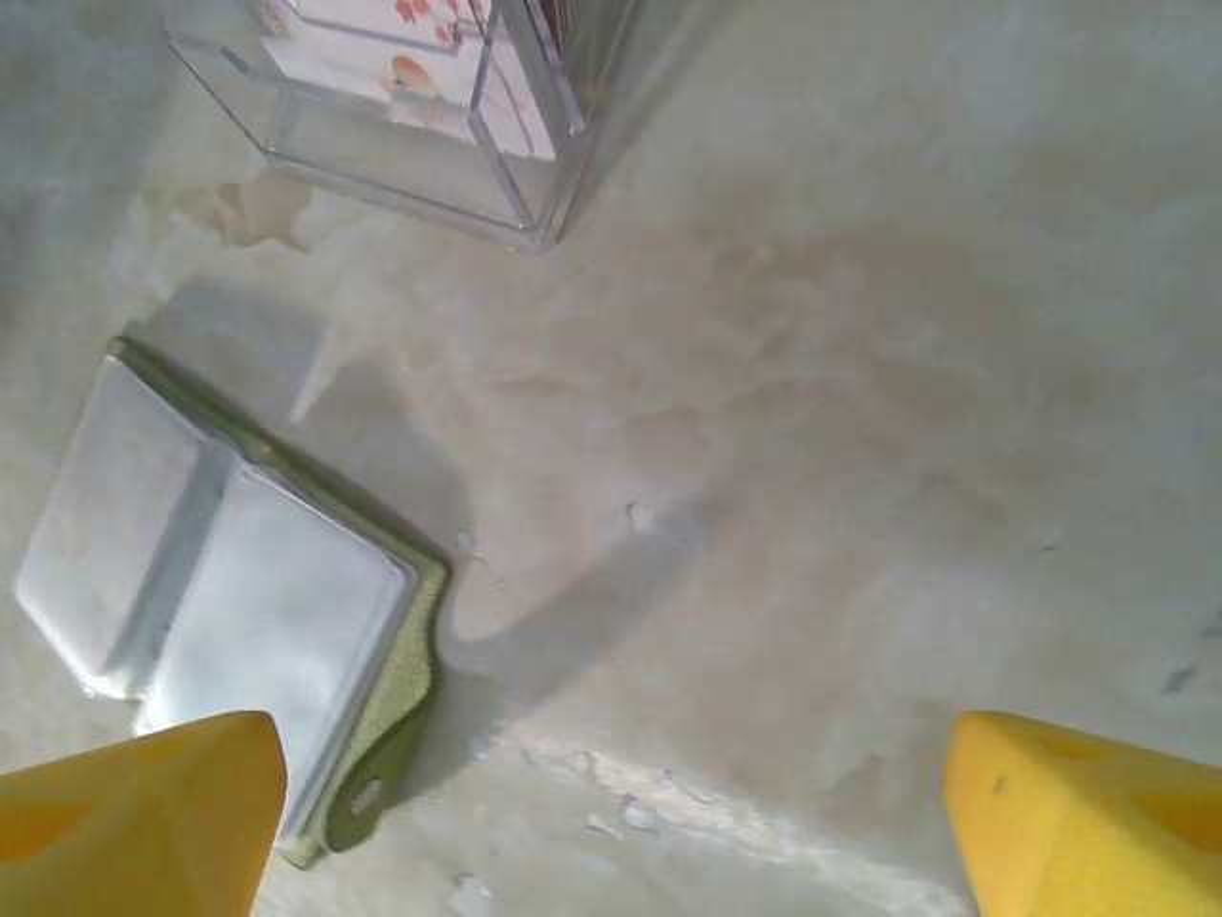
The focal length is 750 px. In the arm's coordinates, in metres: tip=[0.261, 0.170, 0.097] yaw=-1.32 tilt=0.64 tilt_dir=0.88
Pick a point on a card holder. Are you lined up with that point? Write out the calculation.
Card holder: pixel (230, 593)
Where the gripper would land if lowered straight down: (768, 636)
Gap right in the image: about -0.163 m
Gap up in the image: about 0.006 m
Image right, in the arm's axes = (cos(yaw), sin(yaw)) = (cos(-1.32), sin(-1.32)) = (0.248, -0.969)
Image up, in the arm's axes = (-sin(yaw), cos(yaw)) = (0.969, 0.248)
Move = gap right * image right + gap up * image up = -0.163 * (0.248, -0.969) + 0.006 * (0.969, 0.248) = (-0.035, 0.159) m
Target = tip + move = (0.261, 0.170) + (-0.035, 0.159) = (0.226, 0.329) m
Length of the move = sqrt((-0.035)^2 + 0.159^2) = 0.163 m
Lined up (within 0.02 m)? 0.163 >= 0.02, so no
